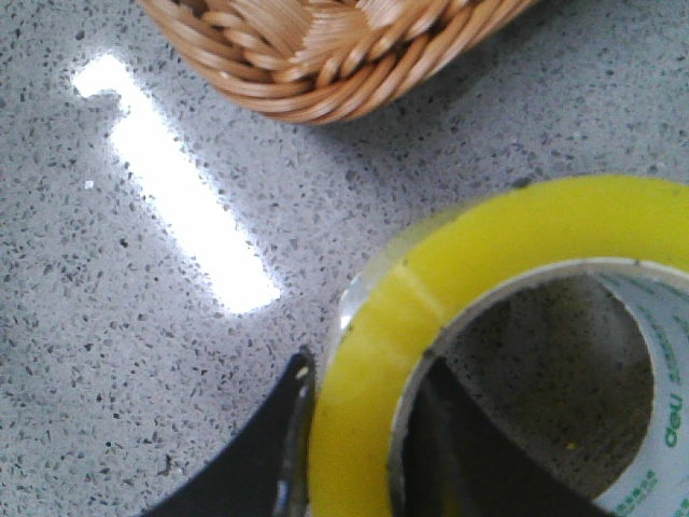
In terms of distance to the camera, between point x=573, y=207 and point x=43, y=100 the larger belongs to point x=43, y=100.
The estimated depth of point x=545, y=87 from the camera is 18.1 centimeters.
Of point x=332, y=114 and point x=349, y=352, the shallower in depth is point x=349, y=352.
